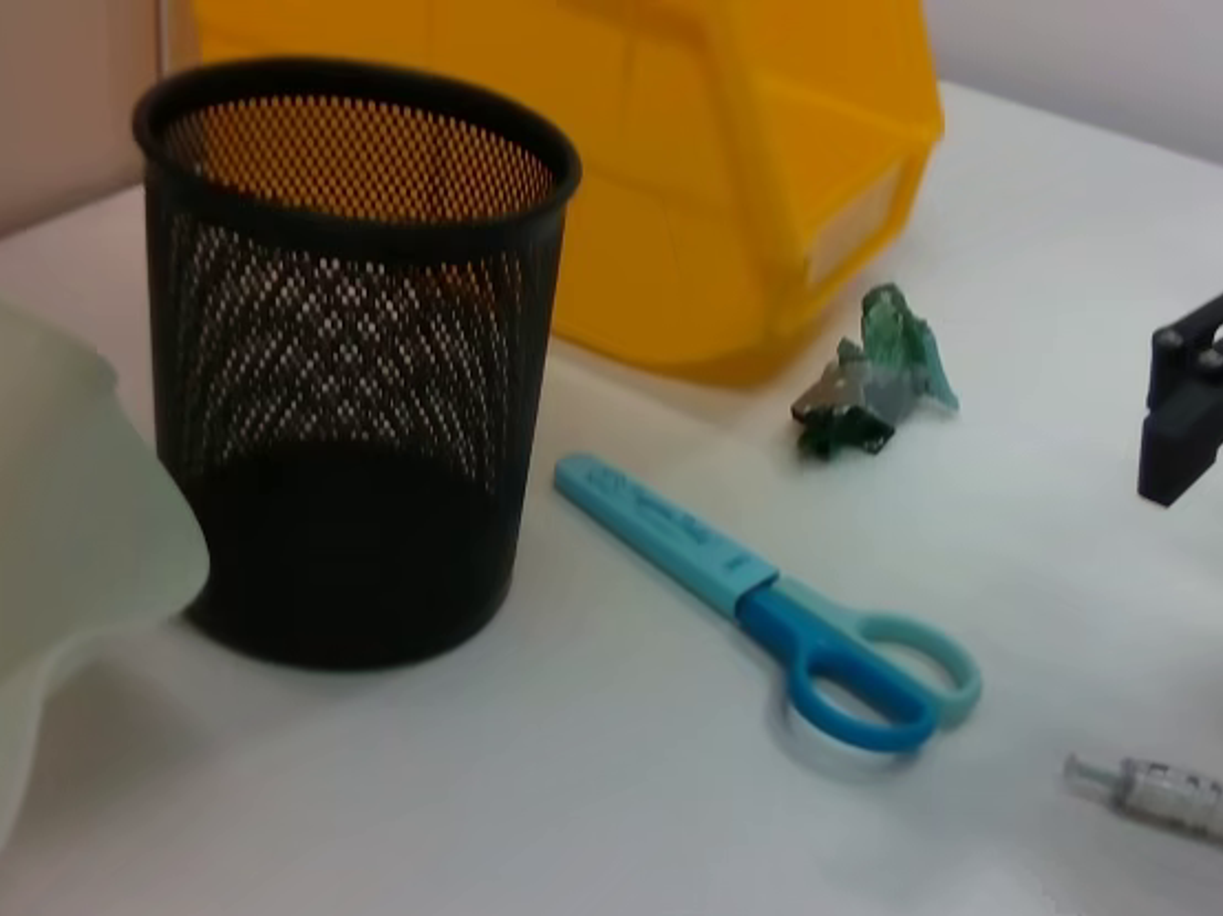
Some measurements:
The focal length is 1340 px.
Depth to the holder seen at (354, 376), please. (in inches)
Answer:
9.8 inches
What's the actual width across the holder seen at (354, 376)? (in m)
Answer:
0.076 meters
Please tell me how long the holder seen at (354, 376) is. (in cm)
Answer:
13.0 centimeters
